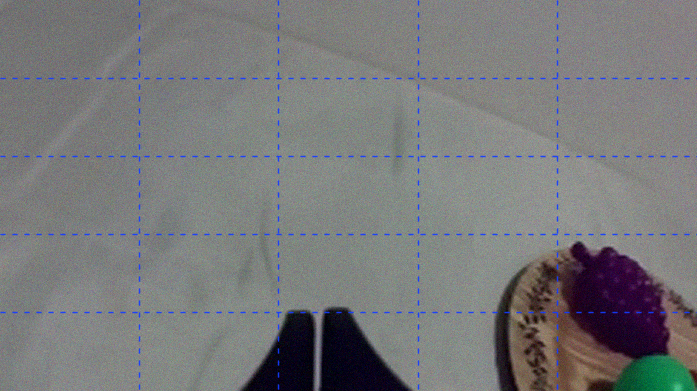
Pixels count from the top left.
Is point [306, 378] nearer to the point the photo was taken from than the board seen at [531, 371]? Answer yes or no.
yes
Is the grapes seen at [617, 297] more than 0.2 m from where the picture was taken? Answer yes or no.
yes
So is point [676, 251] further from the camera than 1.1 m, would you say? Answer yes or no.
no
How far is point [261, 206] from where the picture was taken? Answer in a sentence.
Point [261, 206] has a depth from the camera of 0.420 m.
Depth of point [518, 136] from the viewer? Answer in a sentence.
The camera is separated from point [518, 136] by 0.663 m.
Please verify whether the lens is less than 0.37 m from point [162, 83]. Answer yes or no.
no
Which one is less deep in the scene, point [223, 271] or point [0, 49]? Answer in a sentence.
In this photo, of point [223, 271] and point [0, 49], the one closer to the camera is point [223, 271].
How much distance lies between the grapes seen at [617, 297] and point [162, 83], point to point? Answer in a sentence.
The distance separating the grapes seen at [617, 297] and point [162, 83] is roughly 0.448 m.
